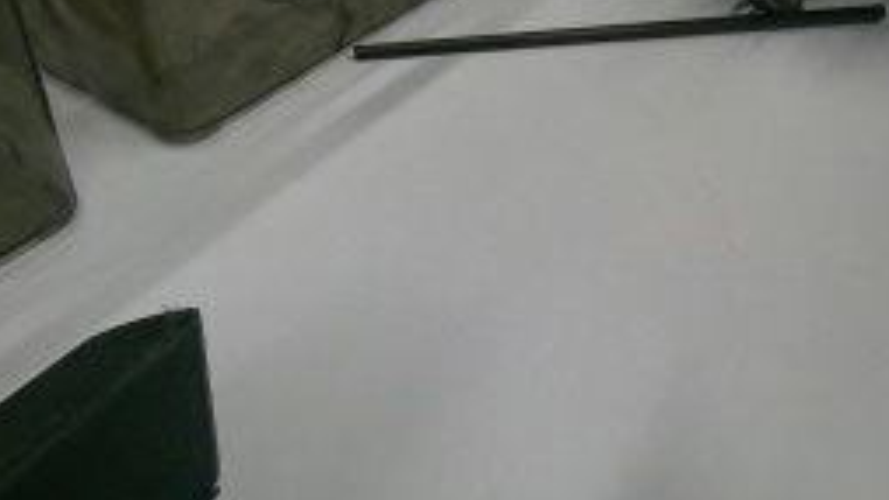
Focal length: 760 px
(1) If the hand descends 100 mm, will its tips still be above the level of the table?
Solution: nope
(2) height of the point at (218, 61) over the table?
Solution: roughly 22 mm
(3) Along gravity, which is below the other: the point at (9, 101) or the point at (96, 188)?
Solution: the point at (96, 188)
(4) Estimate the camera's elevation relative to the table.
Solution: roughly 146 mm
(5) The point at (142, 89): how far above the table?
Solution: roughly 15 mm
